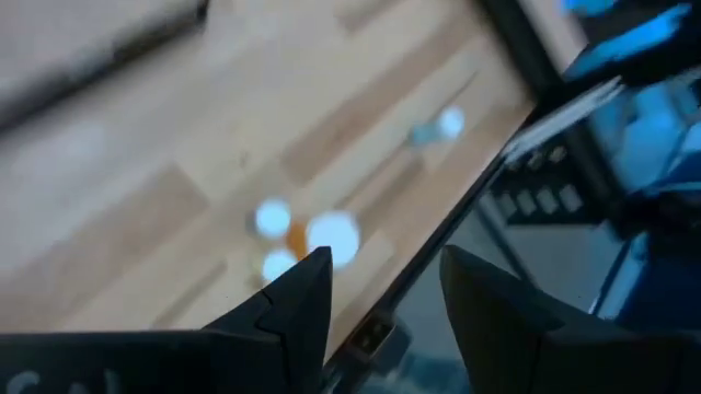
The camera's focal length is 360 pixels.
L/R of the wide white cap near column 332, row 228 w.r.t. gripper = left
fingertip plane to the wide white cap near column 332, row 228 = 168 millimeters
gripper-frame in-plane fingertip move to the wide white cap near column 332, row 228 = 28 millimeters to the left; 65 millimeters down
